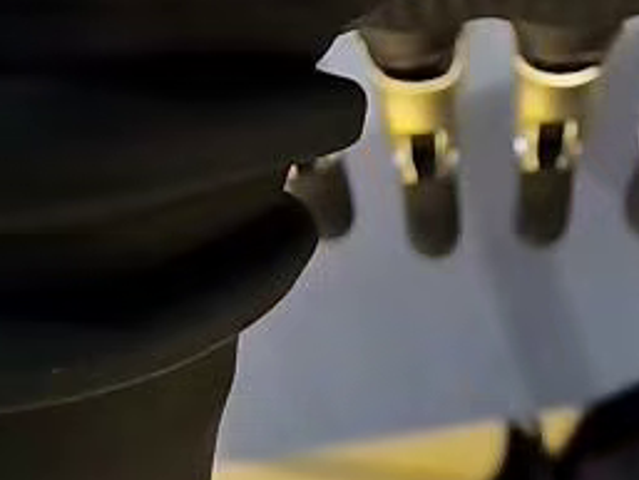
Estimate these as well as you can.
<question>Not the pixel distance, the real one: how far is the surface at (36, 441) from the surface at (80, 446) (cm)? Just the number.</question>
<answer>0.3</answer>
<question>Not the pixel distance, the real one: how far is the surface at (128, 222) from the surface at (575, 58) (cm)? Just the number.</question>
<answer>9.2</answer>
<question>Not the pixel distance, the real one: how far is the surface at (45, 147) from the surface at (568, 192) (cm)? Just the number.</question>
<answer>13.0</answer>
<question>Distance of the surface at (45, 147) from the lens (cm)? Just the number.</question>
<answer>5.2</answer>
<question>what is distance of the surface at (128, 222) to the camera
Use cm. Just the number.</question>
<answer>6.0</answer>
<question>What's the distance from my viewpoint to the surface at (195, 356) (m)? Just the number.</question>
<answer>0.066</answer>
